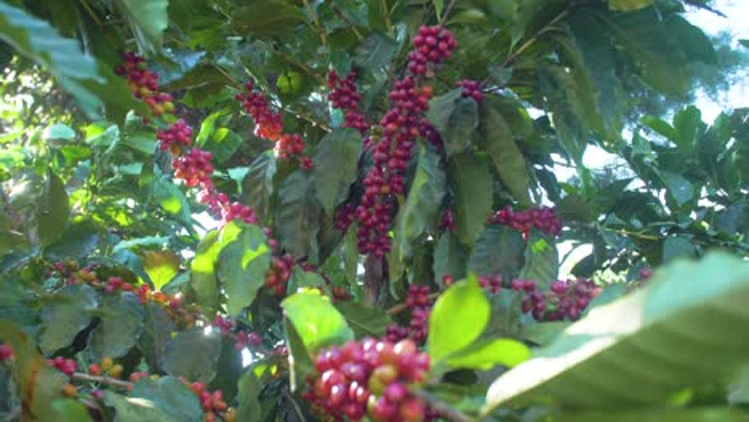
### The cluster of coffee cherry at (399, 139) width? [m]
approximately 0.05 m

### need distance the shaded leaf at (471, 194) to the thin twig at (103, 381)
[m]
approximately 0.51 m

### From this photo, how wide is the shaded leaf at (471, 194)? [m]
approximately 0.05 m

### How broad is the bunch of berries on stem at (528, 219)? [m]
approximately 0.04 m

### What is the true length of the green leaf at (420, 202), not its size in pixels? [m]
approximately 0.13 m

### What's the overall length of the bunch of berries on stem at (528, 219)? [m]
approximately 0.09 m

### Check the length of the cluster of coffee cherry at (399, 139). [m]
approximately 0.29 m

